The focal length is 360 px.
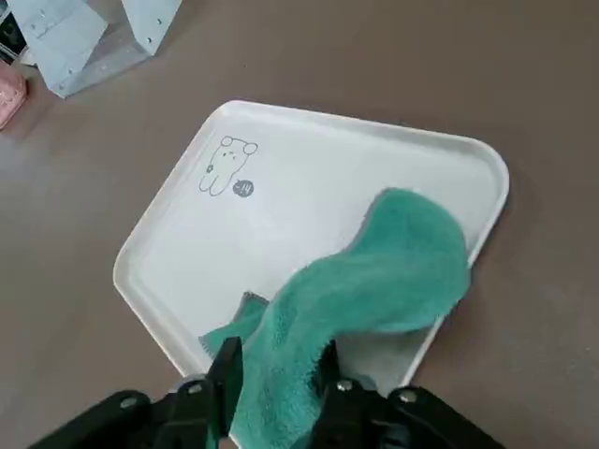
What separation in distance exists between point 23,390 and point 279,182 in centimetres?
34.9

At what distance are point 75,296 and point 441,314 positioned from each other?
401 mm

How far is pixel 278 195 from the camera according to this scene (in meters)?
0.29

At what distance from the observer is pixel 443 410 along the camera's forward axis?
95 millimetres

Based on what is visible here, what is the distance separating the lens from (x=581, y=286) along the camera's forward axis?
161 millimetres

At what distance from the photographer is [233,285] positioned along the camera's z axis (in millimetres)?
278

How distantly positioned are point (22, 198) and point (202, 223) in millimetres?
543

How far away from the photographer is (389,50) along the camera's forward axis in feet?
0.98

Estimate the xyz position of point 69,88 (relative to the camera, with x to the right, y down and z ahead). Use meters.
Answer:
(-0.512, -0.306, 0.796)

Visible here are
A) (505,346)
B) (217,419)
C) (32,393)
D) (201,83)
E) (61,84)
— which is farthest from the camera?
(61,84)

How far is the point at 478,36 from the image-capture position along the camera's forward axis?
255 mm

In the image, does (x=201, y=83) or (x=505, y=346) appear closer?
(x=505, y=346)

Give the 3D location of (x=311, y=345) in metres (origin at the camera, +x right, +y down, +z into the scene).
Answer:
(0.004, 0.050, 0.150)

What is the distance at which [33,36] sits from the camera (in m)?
0.75

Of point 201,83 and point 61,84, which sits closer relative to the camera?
point 201,83

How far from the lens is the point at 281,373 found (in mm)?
153

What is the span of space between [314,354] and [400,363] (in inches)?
2.33

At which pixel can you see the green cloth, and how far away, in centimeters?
(375, 290), 16.0 centimeters
